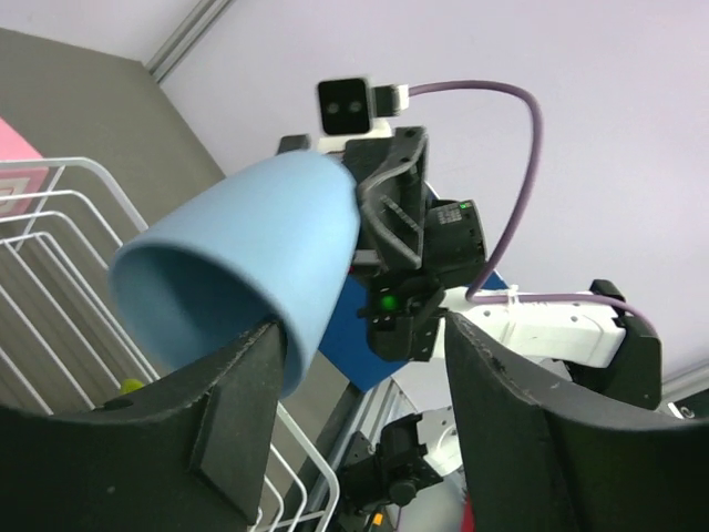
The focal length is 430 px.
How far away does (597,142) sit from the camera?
0.717m

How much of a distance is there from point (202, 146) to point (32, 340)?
0.519 metres

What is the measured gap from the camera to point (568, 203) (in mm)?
756

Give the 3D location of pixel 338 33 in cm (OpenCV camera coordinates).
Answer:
(-3.8, -40.5, 74.8)

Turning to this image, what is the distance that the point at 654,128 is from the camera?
27.40 inches

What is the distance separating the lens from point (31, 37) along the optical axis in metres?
0.603

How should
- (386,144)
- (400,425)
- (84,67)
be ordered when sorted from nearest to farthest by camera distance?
(386,144)
(400,425)
(84,67)

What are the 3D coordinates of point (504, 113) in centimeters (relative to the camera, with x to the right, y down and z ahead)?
(24.7, -26.2, 73.7)

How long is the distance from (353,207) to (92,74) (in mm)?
679

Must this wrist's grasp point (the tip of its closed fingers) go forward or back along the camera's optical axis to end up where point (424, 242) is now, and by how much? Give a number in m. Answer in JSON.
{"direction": "forward", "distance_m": 0.209}

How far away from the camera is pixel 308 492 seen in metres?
0.560

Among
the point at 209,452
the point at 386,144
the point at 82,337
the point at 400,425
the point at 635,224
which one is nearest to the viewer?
the point at 209,452

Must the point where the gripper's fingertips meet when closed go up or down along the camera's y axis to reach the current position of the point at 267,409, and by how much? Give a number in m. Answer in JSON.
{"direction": "down", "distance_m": 0.021}

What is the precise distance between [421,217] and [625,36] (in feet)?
2.061

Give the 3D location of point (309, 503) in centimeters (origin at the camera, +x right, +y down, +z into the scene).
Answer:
(-6.4, 30.1, 54.6)

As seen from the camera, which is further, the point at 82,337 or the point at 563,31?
the point at 563,31

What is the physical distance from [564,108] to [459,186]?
0.211 meters

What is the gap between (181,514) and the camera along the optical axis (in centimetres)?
7.1

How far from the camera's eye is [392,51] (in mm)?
738

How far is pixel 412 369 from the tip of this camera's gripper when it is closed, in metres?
0.783

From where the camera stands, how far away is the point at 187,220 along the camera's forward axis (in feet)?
0.445

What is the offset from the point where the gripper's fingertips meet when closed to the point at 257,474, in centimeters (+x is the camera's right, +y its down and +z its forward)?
(-2.7, 3.5, -3.8)

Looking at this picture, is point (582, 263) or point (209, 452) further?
point (582, 263)

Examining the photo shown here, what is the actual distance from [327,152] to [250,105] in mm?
567

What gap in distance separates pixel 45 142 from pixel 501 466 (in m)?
0.626

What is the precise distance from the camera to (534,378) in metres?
0.087

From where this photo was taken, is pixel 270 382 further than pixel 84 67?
No
